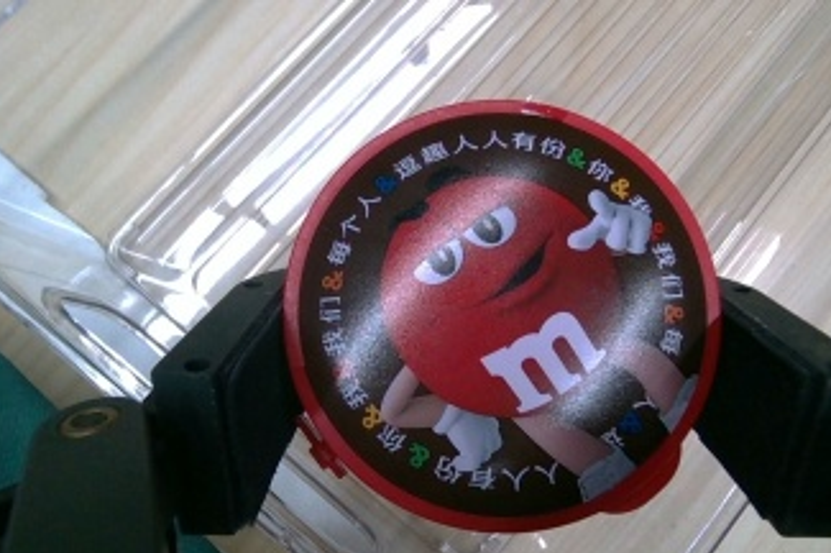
Camera-to-round red candy tin at pixel (502, 300) range?
roughly 8.6 centimetres
Determine whether the round red candy tin at pixel (502, 300) is narrower than 3 centimetres.
no
